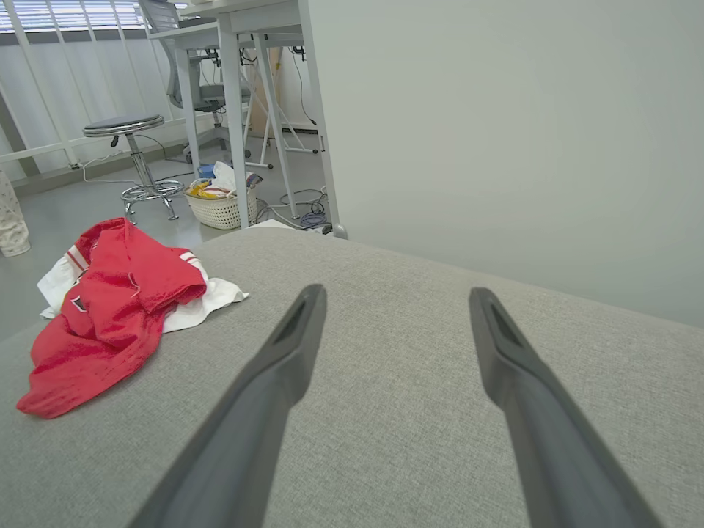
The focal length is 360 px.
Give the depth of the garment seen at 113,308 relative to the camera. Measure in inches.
14.6 in
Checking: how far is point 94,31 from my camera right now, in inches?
98.0 in
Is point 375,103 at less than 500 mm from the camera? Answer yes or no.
No
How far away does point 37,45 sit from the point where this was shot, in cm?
231.5 cm
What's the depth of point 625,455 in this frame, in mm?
213 mm
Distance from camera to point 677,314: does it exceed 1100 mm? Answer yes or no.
No
